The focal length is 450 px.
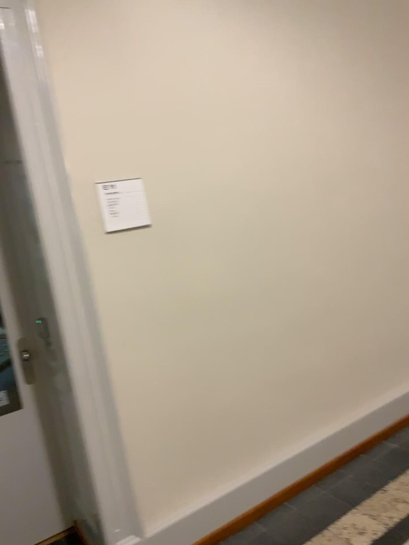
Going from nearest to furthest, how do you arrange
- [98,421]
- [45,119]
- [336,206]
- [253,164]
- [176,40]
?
[45,119], [98,421], [176,40], [253,164], [336,206]

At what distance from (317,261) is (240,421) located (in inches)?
37.7

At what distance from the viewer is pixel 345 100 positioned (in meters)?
2.66

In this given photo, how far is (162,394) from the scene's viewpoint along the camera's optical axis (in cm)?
203

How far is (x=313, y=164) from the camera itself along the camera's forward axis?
2.52 meters

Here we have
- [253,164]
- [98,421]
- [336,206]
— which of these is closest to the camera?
[98,421]

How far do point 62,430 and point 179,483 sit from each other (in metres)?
0.73

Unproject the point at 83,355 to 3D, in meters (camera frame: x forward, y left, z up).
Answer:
(1.84, 0.49, -0.36)

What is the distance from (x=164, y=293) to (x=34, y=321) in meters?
0.78

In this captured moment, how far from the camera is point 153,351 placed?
6.61 ft

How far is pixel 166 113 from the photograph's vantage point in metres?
2.07

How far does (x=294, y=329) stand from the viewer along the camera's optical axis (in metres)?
2.44

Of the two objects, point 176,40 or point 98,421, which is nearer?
point 98,421

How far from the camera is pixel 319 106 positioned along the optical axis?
256 cm

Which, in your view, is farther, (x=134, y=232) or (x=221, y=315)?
(x=221, y=315)

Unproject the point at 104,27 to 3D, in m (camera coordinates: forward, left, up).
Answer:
(1.90, 0.42, 1.01)

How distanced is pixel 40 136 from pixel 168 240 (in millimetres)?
683

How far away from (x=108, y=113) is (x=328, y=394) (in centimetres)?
188

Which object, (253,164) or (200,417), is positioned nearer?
(200,417)

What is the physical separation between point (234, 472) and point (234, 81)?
195 centimetres

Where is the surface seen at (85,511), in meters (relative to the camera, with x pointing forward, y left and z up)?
(2.37, 0.62, -1.28)

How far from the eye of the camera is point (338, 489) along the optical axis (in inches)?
92.2

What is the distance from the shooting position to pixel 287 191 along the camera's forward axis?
243 cm
